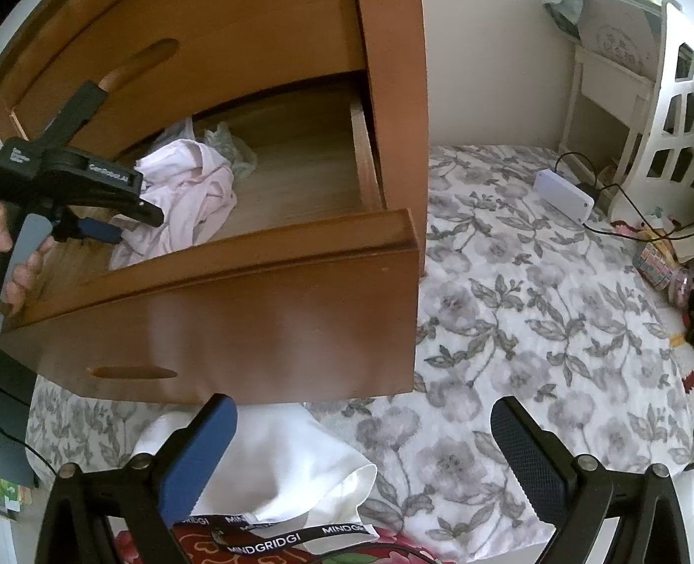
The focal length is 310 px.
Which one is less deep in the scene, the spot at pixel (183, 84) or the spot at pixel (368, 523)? the spot at pixel (183, 84)
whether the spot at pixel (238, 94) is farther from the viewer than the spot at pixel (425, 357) no
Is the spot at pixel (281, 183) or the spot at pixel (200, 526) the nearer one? the spot at pixel (200, 526)
